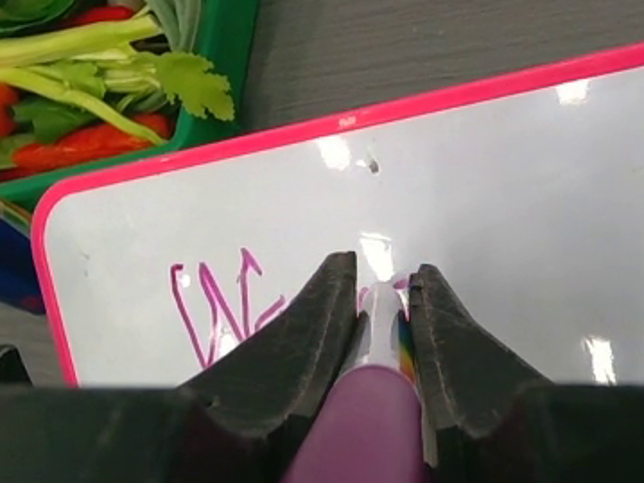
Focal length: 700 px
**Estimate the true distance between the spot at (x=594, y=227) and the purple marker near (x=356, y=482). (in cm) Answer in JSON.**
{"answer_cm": 13.1}

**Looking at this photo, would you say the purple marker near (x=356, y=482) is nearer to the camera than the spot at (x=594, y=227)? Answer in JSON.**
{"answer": true}

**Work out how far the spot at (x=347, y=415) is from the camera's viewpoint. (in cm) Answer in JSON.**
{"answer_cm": 7.8}

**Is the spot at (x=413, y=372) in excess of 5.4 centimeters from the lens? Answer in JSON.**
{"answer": true}

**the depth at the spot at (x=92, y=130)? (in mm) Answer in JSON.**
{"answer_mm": 510}

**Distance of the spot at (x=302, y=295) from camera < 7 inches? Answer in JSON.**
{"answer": true}

